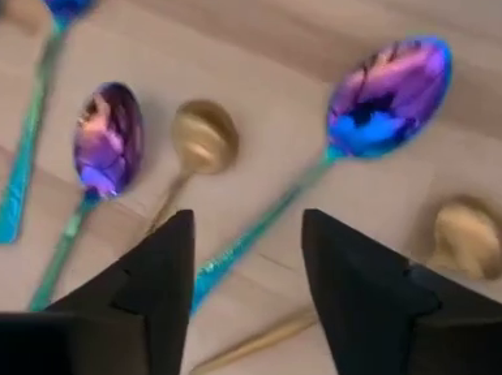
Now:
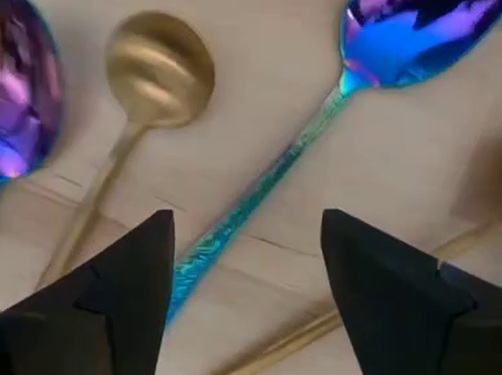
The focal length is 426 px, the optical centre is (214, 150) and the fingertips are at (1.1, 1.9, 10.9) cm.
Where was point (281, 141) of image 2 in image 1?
[283, 188]
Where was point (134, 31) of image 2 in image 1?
[190, 111]
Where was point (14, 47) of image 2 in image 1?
[117, 120]
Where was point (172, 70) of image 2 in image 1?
[211, 138]
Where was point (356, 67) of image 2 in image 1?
[336, 142]
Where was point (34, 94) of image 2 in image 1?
[125, 147]
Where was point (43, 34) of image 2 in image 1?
[135, 112]
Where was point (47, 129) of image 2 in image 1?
[130, 167]
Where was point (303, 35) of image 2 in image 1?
[302, 117]
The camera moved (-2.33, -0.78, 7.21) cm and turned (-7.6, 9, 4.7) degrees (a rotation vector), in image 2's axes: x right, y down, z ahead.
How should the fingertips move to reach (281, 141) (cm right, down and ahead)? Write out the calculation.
Same point in image 1: (283, 188)
Lens distortion: small
Corrected for the turn = (283, 188) rotated by (7.6, -9, -4.7) degrees = (216, 128)
Parallax in x = 216 - 281 = -65 px
Pixels from centre = 216 - 214 = 2 px
Depth = (focal length * move right - pixels from centre * move ahead) / parallax = (426 * (-2.33) - 2 * 7.21) / (-65) = (-992.58 - 14.42) / (-65) = -1007 / (-65) = 15.5 cm
Right of the camera = (x - centre x) * depth / focal length = (281 - 214) * 15.5 / 426 = 2.4 cm
Down from the camera = (y - centre y) * depth / focal length = (141 - 150) * 15.5 / 426 = -0.3 cm
From the fingertips = (right, down, depth) - fingertips = (2.4, -0.3, 15.5) - (1.1, 1.9, 10.9) = (1.3, -2.2, 4.6) cm
Between the fingers? no
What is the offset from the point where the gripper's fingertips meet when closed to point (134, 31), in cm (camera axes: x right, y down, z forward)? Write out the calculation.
Same point in image 1: (190, 111)
Lens distortion: small
Corrected for the turn = (190, 111) rotated by (7.6, -9, -4.7) degrees = (115, 56)
Parallax in y = 56 - 31 = 25 px
Pixels from centre = 56 - 150 = -94 px
Depth = (focal length * move down - pixels from centre * move ahead) / parallax = (426 * (-0.78) - (-94) * 7.21) / 25 = (-332.28 - (-677.74)) / 25 = 345.46 / 25 = 13.8 cm
Right of the camera = (x - centre x) * depth / focal length = (134 - 214) * 13.8 / 426 = -2.6 cm
Down from the camera = (y - centre y) * depth / focal length = (31 - 150) * 13.8 / 426 = -3.9 cm
From the fingertips = (right, down, depth) - fingertips = (-2.6, -3.9, 13.8) - (1.1, 1.9, 10.9) = (-3.7, -5.8, 2.9) cm
Between the fingers? no
